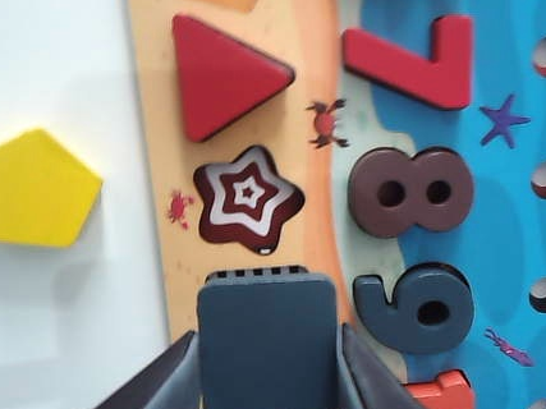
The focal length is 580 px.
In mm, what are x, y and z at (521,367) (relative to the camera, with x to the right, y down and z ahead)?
(86, 56, 194)

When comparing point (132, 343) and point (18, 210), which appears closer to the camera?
point (18, 210)

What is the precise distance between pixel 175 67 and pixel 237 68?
19mm

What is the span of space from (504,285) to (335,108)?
0.082m

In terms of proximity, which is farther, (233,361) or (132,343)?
(132,343)

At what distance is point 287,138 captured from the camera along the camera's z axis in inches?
7.18

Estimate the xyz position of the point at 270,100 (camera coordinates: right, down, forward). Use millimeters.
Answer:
(-1, -32, 180)

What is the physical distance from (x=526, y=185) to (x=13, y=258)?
161 millimetres

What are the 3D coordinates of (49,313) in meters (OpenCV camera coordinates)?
(-0.069, 0.034, 0.183)

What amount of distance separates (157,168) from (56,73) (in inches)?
1.53

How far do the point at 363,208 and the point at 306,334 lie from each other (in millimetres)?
58

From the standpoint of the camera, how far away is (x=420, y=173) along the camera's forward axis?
17.8 cm

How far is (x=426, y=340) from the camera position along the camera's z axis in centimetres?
18.5

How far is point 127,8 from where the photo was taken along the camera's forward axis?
0.180 metres

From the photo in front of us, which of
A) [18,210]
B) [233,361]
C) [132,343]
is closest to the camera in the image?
[233,361]

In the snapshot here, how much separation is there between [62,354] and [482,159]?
14.7 centimetres

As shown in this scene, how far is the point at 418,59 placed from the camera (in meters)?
0.174

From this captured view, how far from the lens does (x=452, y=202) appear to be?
17.9 centimetres

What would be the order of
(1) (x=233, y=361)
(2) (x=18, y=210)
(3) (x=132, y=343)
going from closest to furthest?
(1) (x=233, y=361) < (2) (x=18, y=210) < (3) (x=132, y=343)

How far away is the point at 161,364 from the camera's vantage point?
117 millimetres

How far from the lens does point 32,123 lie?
17.7cm

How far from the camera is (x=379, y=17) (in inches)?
7.00

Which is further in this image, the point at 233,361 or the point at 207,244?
the point at 207,244
